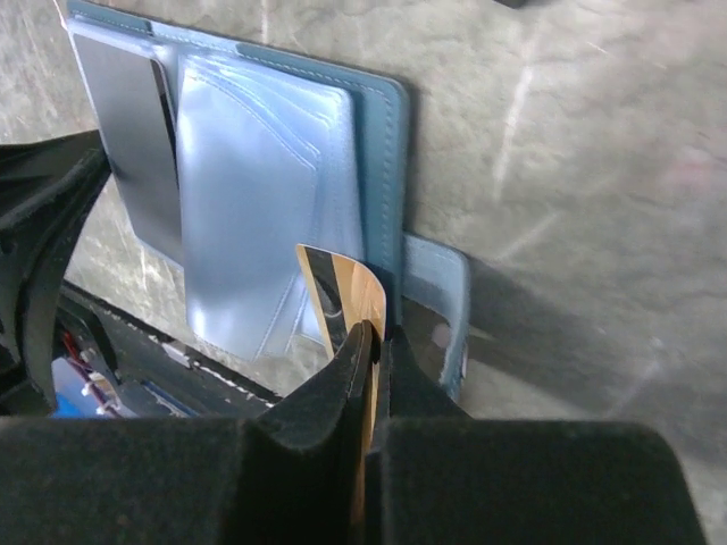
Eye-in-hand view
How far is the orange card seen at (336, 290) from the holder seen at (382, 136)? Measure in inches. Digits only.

2

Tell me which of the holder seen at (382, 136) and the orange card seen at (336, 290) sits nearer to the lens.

holder

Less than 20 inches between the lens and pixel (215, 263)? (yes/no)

Yes.

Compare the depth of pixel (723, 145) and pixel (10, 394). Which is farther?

pixel (10, 394)

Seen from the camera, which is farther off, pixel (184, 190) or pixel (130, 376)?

pixel (130, 376)

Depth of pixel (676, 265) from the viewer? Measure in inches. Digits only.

4

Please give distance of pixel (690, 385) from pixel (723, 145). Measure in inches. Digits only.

2

